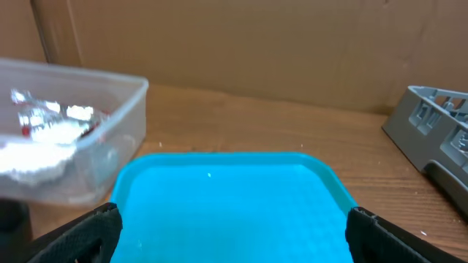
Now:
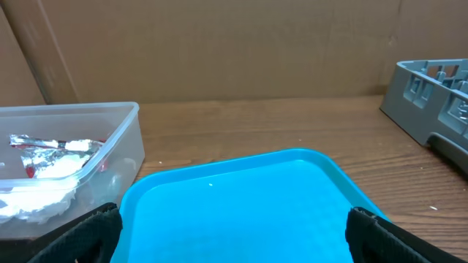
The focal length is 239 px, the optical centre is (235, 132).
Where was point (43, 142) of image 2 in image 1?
[45, 103]
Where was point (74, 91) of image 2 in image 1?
[78, 54]
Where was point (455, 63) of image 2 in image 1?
[463, 96]
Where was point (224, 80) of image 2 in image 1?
[234, 73]
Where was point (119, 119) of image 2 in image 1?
[125, 93]
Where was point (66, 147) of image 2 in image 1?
[68, 113]
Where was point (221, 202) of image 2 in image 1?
[217, 195]
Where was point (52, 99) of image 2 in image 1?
[54, 59]
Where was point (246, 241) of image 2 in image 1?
[238, 237]
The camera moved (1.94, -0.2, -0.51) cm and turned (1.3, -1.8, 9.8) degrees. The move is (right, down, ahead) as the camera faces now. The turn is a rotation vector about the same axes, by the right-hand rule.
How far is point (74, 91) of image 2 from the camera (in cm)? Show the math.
In image 1: (78, 54)
Lens distortion: small
Without the rotation = (78, 54) rotated by (-1.3, 1.8, -9.8) degrees = (79, 88)
Parallax in x = 79 - 74 = 5 px, too small to triangulate
Depth by eye ≈ 61.7 cm
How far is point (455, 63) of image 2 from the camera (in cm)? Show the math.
In image 1: (463, 96)
Lens distortion: small
Without the rotation = (463, 96) rotated by (-1.3, 1.8, -9.8) degrees = (467, 61)
Parallax in x = 467 - 455 = 12 px
Pixels from centre = 467 - 235 = 232 px
Depth = (focal length · move right - pixels from centre · move ahead) / parallax = (239 · 1.94 - 232 · (-0.51)) / 12 = (463.66 - (-118.32)) / 12 = 581.98 / 12 = 48.5 cm
